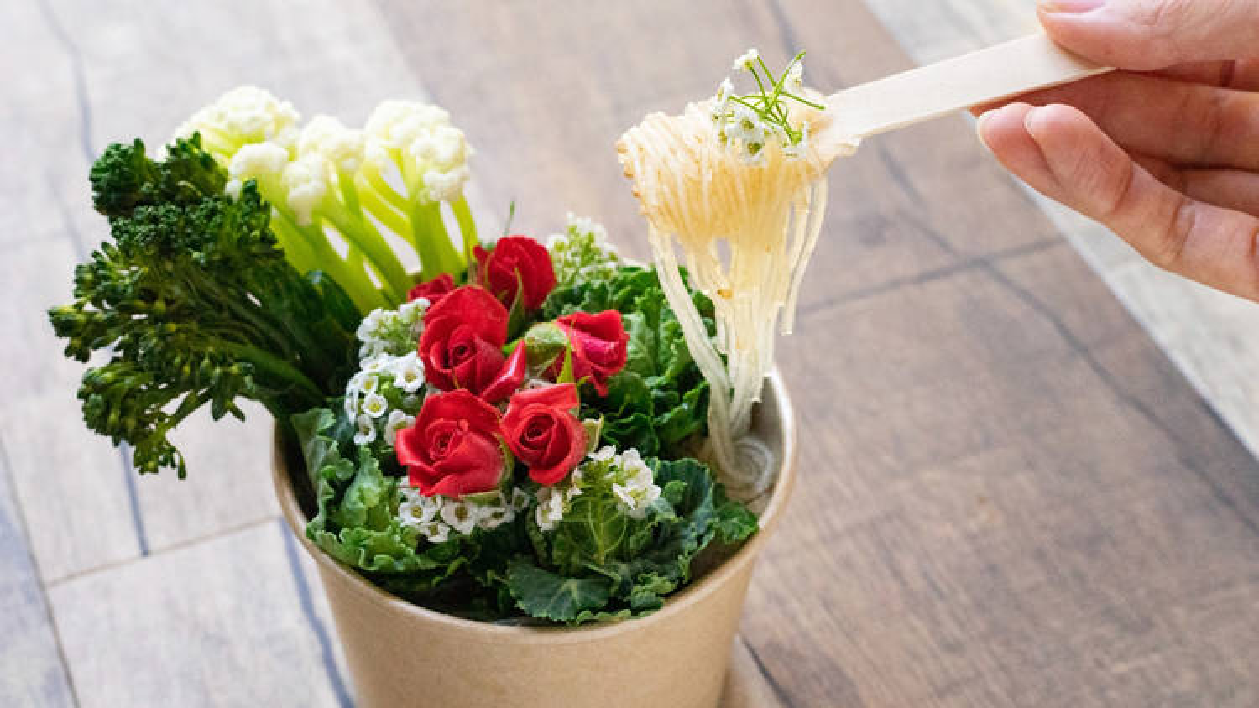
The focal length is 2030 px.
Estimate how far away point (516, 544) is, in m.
0.452
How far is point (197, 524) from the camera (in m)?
0.566
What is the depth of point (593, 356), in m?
0.451
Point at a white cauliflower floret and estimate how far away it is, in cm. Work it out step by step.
Position in the image: (242, 121)
Edges: (175, 131), (297, 114)
Size in the image = √((297 - 175)² + (131 - 114)²) = 123 px
True size ≈ 2.9 cm
Depth = focal length · true size / size in the image = 2030 · 2.9 / 123 = 47.9 cm
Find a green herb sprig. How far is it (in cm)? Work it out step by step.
Position in the image: (762, 108)
Edges: (744, 155), (799, 52)
Size in the image = √((799 - 744)² + (155 - 52)²) = 117 px
True size ≈ 2.5 cm
Depth = focal length · true size / size in the image = 2030 · 2.5 / 117 = 43.4 cm
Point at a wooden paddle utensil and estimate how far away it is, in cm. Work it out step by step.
Position in the image: (947, 91)
Edges: (816, 128), (1108, 67)
Size in the image = √((1108 - 816)² + (128 - 67)²) = 298 px
True size ≈ 6.5 cm
Depth = focal length · true size / size in the image = 2030 · 6.5 / 298 = 44.3 cm
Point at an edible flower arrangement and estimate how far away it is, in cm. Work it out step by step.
Position in the image: (403, 364)
Edges: (91, 178), (731, 546)
Size in the image = √((731 - 91)² + (546 - 178)²) = 738 px
True size ≈ 16.4 cm
Depth = focal length · true size / size in the image = 2030 · 16.4 / 738 = 45.1 cm
